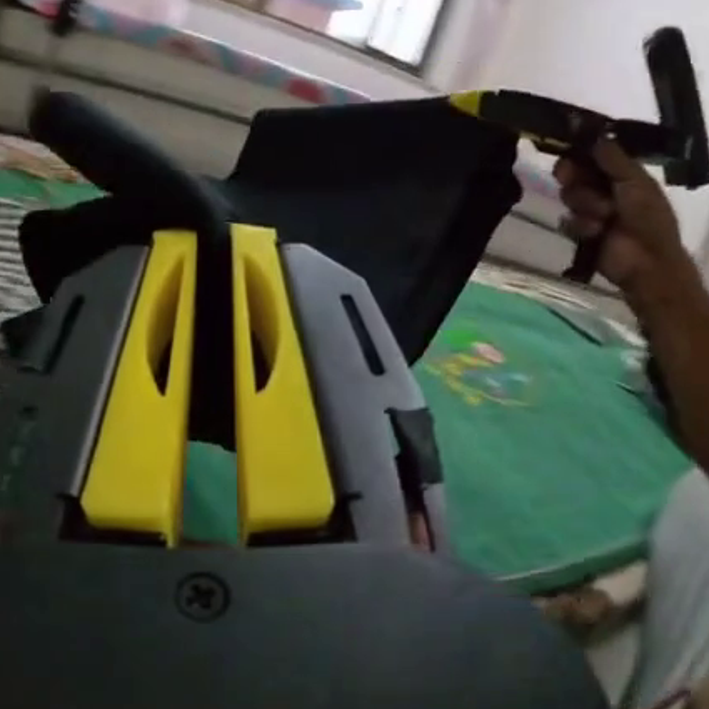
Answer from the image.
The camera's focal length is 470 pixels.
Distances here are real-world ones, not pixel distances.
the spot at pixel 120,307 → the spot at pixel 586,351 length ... 115.5 centimetres.
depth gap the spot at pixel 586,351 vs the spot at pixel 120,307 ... 99.2 centimetres.
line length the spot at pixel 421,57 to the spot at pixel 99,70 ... 287.9 centimetres.
